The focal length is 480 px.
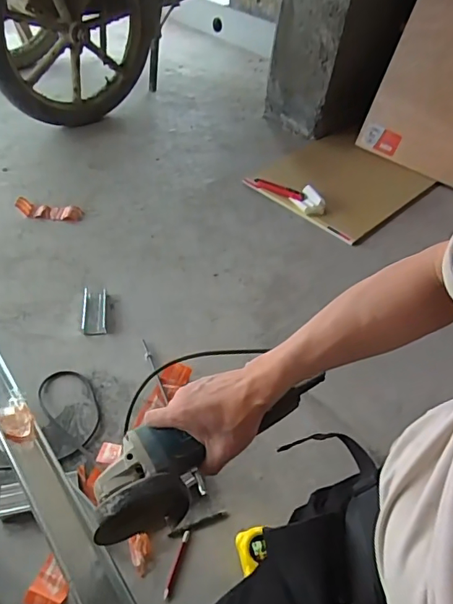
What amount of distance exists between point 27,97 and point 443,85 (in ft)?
3.890

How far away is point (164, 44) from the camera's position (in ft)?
6.297

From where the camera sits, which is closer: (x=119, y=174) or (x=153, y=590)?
(x=153, y=590)

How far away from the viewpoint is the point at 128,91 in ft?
5.413

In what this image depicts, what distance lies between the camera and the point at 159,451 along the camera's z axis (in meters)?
0.498

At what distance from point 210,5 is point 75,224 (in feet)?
5.051

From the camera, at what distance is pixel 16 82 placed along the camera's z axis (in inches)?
51.28

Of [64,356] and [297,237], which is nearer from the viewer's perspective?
[64,356]

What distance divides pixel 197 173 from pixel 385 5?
2.382 ft

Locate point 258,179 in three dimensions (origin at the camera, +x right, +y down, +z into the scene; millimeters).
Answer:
(89, -356, 1386)

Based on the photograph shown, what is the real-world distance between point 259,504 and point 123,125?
48.89 inches

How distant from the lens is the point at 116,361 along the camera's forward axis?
0.921 metres

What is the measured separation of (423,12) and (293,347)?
4.129 ft

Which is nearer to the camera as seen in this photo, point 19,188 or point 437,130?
point 19,188

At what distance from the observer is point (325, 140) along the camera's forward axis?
157.8 centimetres

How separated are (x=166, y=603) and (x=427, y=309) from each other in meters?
0.527

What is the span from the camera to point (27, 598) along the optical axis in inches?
24.87

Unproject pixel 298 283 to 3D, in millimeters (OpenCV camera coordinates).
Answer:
(162, -44, 1122)

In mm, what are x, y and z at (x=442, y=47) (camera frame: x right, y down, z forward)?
(576, -687, 1341)

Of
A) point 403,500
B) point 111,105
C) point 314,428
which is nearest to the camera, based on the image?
point 403,500

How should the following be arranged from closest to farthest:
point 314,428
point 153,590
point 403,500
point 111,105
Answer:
point 403,500
point 153,590
point 314,428
point 111,105

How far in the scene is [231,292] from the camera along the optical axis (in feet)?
3.584

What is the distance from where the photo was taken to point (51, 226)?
1.167m
